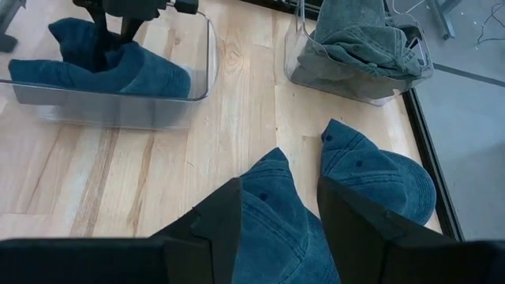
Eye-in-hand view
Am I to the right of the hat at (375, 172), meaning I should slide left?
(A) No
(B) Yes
A
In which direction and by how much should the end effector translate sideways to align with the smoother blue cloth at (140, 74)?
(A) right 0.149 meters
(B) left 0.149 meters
B
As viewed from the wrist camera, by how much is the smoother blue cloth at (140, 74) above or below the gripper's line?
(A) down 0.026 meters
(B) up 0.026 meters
B
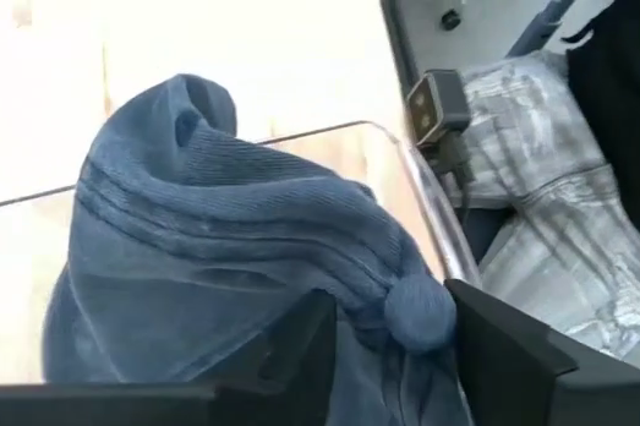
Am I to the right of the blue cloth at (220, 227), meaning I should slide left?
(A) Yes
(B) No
A
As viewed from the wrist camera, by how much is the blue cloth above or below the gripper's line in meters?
up 0.015 meters
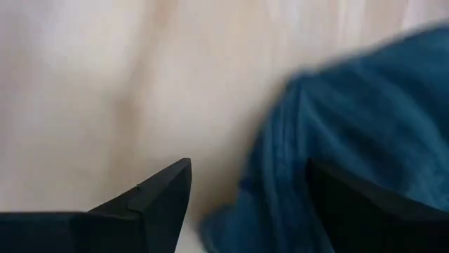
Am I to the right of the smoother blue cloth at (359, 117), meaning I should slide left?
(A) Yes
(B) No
B
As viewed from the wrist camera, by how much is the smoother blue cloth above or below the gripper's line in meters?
up 0.016 meters
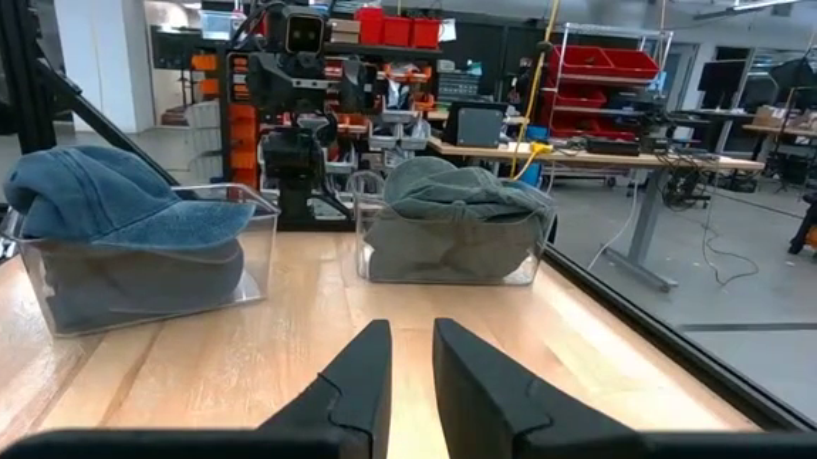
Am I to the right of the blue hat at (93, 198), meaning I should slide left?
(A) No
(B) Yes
B
